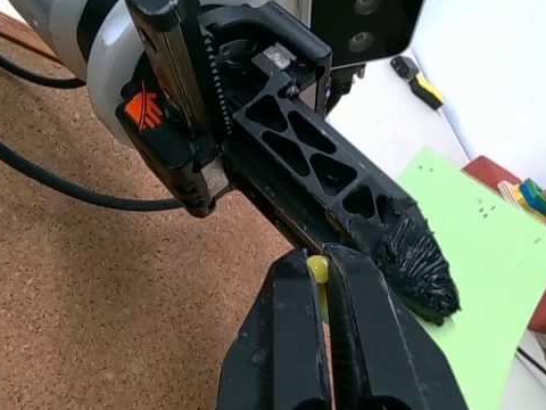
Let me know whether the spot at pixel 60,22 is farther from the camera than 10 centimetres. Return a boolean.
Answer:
True
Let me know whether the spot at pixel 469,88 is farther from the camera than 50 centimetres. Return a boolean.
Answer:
True
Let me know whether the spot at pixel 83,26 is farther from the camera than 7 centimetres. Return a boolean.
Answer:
True
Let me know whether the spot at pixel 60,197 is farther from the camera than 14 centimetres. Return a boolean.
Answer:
True
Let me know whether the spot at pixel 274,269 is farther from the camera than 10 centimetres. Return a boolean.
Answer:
False
